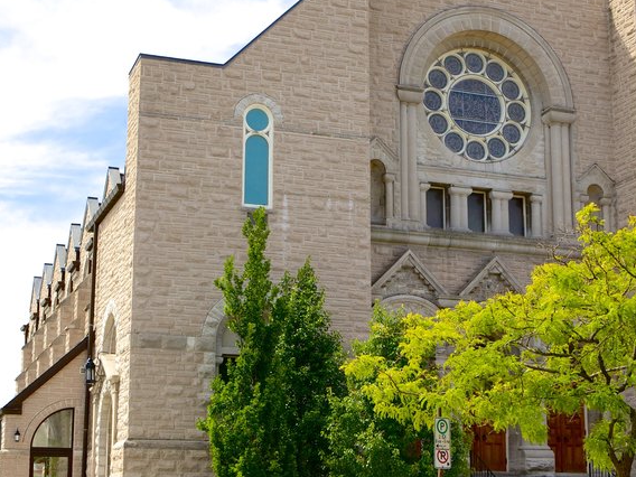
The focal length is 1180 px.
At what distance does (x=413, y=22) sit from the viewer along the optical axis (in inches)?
1104

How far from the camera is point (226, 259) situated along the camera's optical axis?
24.0 m

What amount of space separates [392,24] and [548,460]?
35.3 feet

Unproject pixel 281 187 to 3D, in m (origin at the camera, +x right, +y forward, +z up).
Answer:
(-0.77, 24.99, 1.08)

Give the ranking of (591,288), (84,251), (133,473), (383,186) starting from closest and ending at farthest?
(591,288)
(133,473)
(383,186)
(84,251)

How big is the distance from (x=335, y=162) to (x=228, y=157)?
93.0 inches

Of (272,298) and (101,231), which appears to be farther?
(101,231)

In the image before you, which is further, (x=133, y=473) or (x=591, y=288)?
(x=133, y=473)

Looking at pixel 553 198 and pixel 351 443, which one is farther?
pixel 553 198

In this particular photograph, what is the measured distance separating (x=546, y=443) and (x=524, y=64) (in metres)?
9.30

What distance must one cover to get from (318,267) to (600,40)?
10.4 meters

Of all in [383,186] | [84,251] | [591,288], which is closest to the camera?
[591,288]

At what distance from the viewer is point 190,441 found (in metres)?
23.3

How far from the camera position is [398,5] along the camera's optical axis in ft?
91.8

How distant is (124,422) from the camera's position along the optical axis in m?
23.4

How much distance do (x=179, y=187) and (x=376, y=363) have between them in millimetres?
6749

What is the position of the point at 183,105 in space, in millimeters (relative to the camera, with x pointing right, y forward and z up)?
(-2828, 24605, 2781)

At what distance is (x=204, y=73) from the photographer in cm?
2494

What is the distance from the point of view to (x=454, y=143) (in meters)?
28.4

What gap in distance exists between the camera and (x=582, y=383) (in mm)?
18437

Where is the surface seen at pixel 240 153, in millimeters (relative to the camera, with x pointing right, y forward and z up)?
(-1650, 24893, 1792)

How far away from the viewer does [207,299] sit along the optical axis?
24.0 m

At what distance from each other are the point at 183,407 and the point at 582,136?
12.3 m
